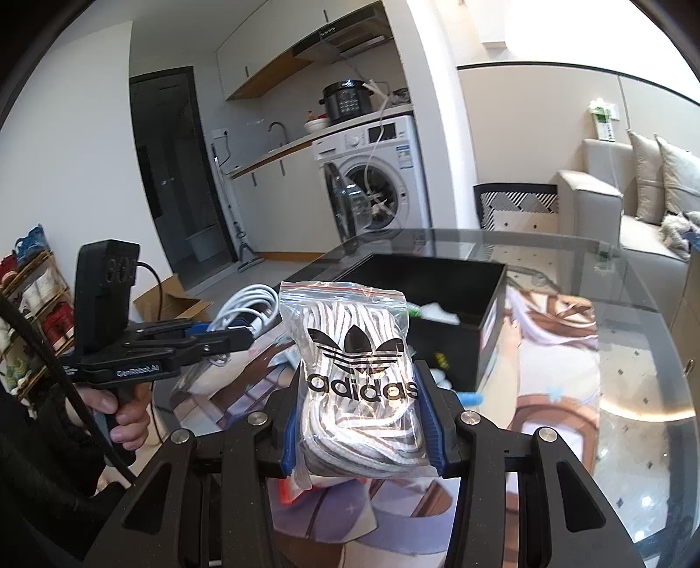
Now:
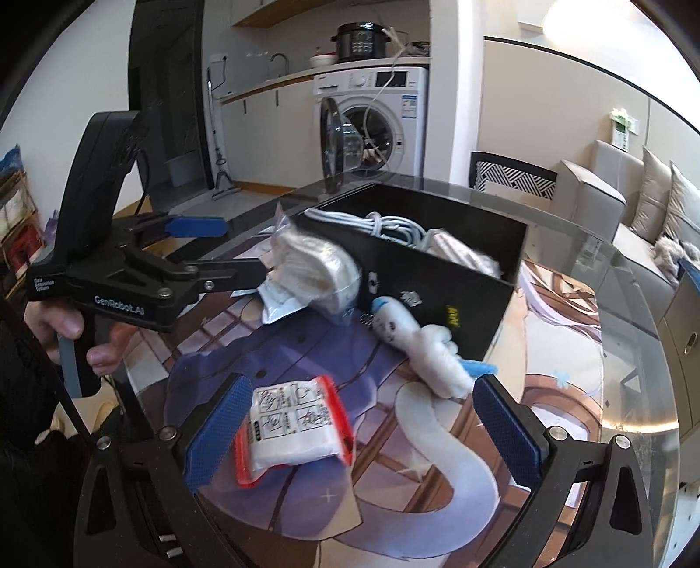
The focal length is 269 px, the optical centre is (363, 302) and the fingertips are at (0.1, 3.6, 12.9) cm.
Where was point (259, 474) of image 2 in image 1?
[296, 494]
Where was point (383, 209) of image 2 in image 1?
[383, 278]
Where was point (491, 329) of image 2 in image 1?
[473, 365]
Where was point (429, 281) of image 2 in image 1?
[420, 335]
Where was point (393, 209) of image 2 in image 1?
[393, 278]
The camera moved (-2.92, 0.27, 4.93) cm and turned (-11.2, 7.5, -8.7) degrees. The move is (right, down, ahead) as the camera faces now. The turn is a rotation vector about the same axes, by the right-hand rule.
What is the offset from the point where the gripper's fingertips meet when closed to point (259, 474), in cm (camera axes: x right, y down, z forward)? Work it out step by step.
Same point in image 1: (296, 494)
Lens distortion: too large to triangulate
Estimated depth ≈ 11.1 cm
Right of the camera ≈ -5.4 cm
Down from the camera ≈ 8.9 cm
Offset = (right, down, depth) - fingertips = (-5.4, 8.9, 11.1) - (0.1, 3.6, 12.9) = (-5.5, 5.3, -1.8) cm
Between the fingers? no
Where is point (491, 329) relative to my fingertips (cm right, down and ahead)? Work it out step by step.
Same point in image 1: (473, 365)
Lens distortion: small
Corrected for the turn = (473, 365) rotated by (11.2, -7.5, 8.7) degrees = (425, 322)
Disparity in x = 425 - 491 = -66 px
Pixels from centre = 425 - 363 = 62 px
Depth = (focal length · move right - pixels from centre · move ahead) / disparity = (269 · (-2.92) - 62 · 4.93) / (-66) = (-785.48 - 305.66) / (-66) = -1091.14 / (-66) = 16.5 cm
Right of the camera ≈ 8.6 cm
Down from the camera ≈ 1.8 cm
Offset = (right, down, depth) - fingertips = (8.6, 1.8, 16.5) - (0.1, 3.6, 12.9) = (8.5, -1.8, 3.6) cm
Between the fingers? no
